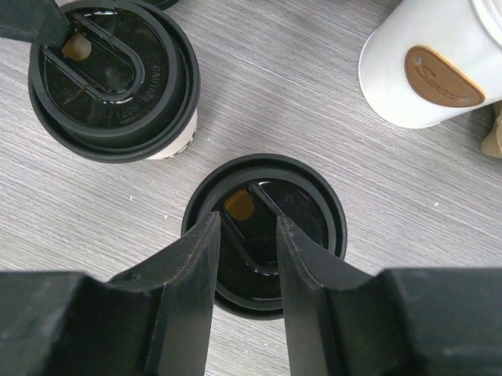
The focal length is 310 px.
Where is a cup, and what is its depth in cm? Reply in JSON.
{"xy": [114, 94], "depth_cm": 15.3}
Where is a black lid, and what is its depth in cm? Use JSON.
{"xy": [256, 188], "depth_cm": 15.8}
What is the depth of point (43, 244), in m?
0.27
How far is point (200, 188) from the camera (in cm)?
16.1
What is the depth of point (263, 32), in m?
0.28
